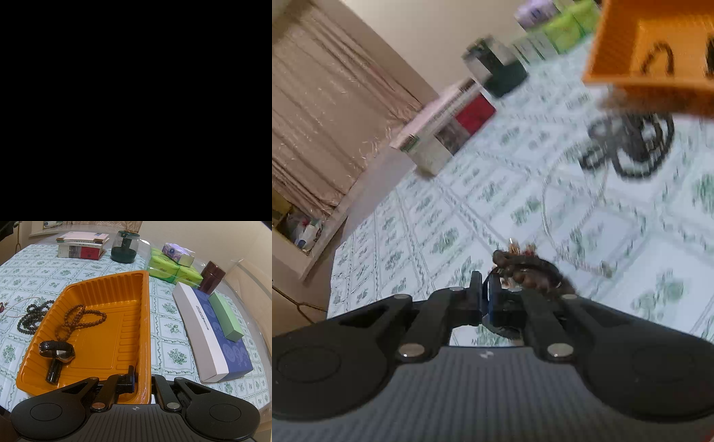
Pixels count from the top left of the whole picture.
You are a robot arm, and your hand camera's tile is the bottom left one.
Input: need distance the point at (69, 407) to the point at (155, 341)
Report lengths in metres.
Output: ~0.265 m
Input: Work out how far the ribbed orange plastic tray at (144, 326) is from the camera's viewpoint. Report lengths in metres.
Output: ~0.135 m
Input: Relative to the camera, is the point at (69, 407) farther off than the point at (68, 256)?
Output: No
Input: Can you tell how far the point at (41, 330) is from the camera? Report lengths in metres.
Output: ~0.184 m
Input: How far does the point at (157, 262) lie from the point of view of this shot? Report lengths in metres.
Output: ~0.441 m
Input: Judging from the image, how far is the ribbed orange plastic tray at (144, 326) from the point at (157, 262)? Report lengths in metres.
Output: ~0.431 m
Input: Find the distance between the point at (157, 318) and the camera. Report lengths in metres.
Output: ~0.347 m
